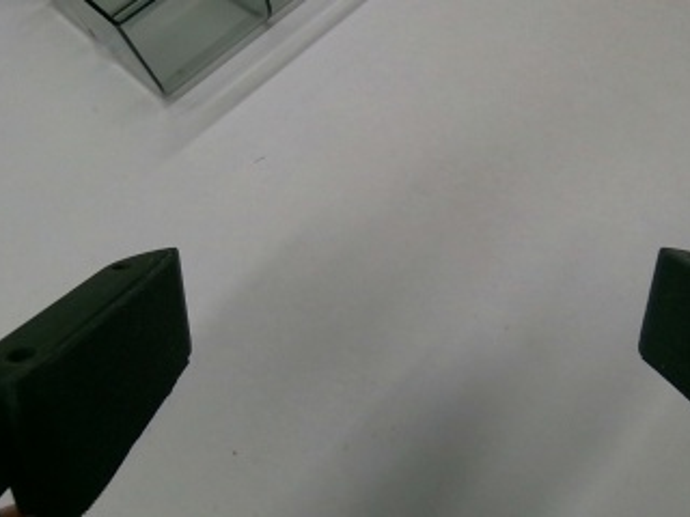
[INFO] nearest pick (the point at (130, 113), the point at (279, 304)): the point at (279, 304)
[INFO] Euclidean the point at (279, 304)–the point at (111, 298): 92 millimetres
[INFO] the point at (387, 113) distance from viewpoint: 194 millimetres
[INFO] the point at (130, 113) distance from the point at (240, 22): 64 millimetres
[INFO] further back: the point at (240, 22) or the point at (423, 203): the point at (240, 22)
